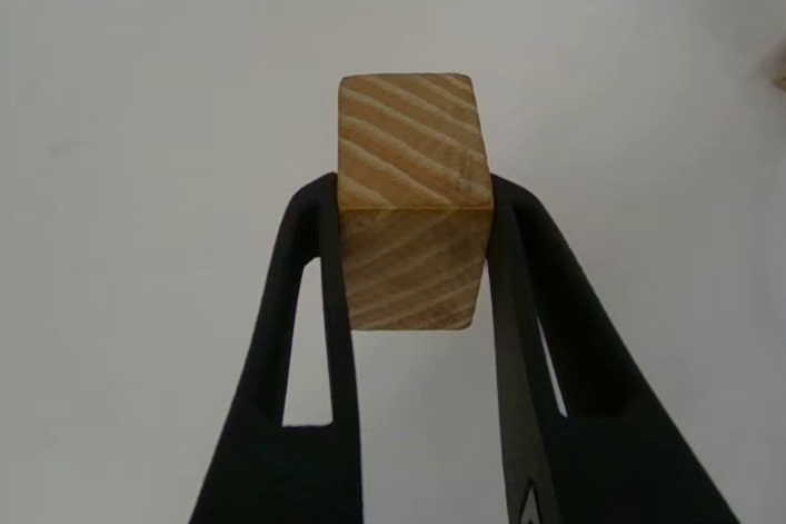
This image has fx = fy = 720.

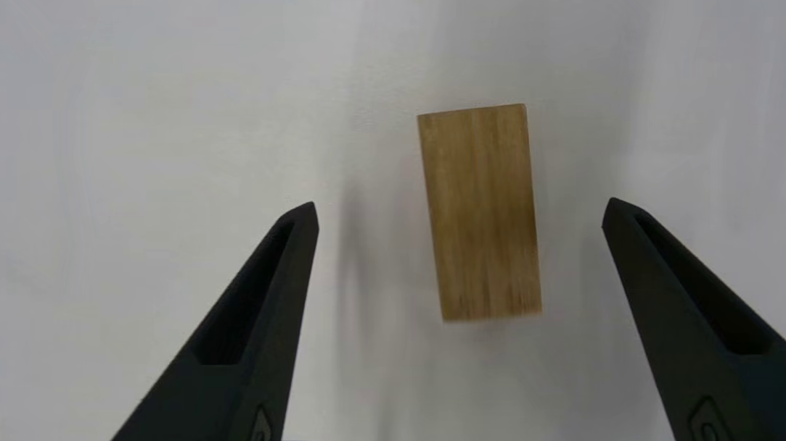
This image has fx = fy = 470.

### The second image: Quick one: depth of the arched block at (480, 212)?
0.122 metres

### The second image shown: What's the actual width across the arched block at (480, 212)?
0.027 metres

